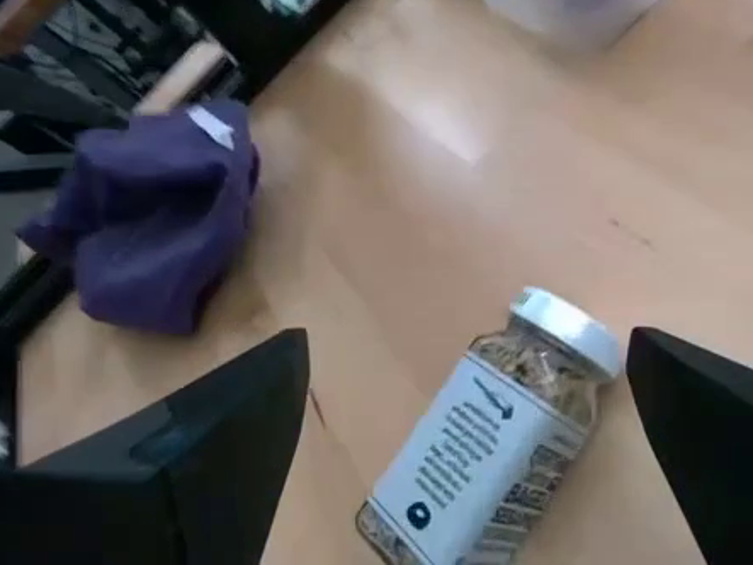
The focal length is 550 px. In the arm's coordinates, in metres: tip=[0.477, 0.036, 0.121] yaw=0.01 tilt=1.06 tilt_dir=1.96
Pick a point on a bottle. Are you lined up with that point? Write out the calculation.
Bottle: at (498, 438)
Spot straight below the gripper: (652, 466)
Offset right in the image ~ -0.037 m
Offset up in the image ~ 0.005 m
Image right, in the arm's axes = (cos(yaw), sin(yaw)) = (cos(0.01), sin(0.01)) = (1.000, 0.010)
Image up, in the arm's axes = (-sin(yaw), cos(yaw)) = (-0.010, 1.000)
Move = offset right * image right + offset up * image up = -0.037 * (1.000, 0.010) + 0.005 * (-0.010, 1.000) = (-0.037, 0.005) m
Target = tip + move = (0.477, 0.036) + (-0.037, 0.005) = (0.440, 0.041) m
Distance to move = sqrt((-0.037)**2 + 0.005**2) = 0.037 m
Lined up (within 0.02 m)? 0.037 >= 0.02, so no
